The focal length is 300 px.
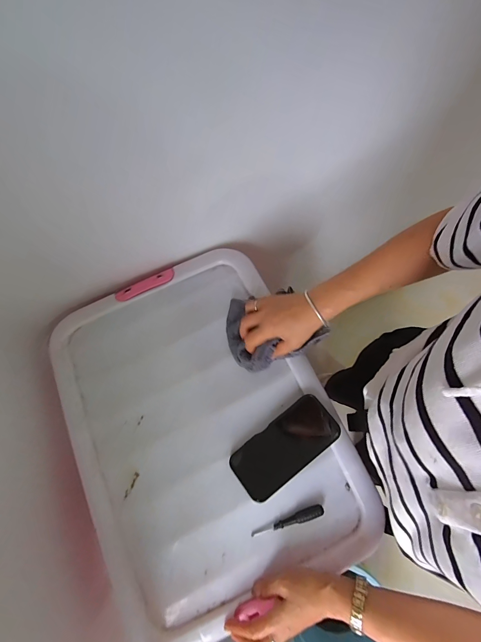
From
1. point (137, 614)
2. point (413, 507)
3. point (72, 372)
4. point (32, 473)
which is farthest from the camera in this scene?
point (32, 473)

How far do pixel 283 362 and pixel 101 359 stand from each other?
0.314m

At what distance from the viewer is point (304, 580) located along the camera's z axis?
15.41 inches

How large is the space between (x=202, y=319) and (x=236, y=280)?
0.096m

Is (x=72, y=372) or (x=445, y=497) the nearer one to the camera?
(x=445, y=497)

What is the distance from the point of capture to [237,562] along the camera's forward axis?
43.9cm

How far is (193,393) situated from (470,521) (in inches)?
14.68

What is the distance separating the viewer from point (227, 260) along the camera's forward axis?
573mm

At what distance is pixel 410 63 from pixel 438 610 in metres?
0.672

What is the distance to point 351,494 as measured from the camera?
0.454m

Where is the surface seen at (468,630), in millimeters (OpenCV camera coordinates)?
(234, 317, 308)

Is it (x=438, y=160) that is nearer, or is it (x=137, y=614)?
(x=137, y=614)

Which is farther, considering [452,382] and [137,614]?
[137,614]

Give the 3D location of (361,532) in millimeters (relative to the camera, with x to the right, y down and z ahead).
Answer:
(176, 309, 439)

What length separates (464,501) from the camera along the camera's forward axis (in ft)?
0.717

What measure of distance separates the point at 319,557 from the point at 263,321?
0.349m

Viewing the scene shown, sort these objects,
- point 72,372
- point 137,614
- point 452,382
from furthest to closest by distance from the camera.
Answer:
point 72,372
point 137,614
point 452,382

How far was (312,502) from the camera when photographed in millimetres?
446

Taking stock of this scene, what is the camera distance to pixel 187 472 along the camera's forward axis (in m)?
0.462

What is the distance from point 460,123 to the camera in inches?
18.83

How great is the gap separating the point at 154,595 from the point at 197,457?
19.4 centimetres

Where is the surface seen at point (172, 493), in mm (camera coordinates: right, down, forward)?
(-104, 263, 458)

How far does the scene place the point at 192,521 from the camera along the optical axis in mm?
448
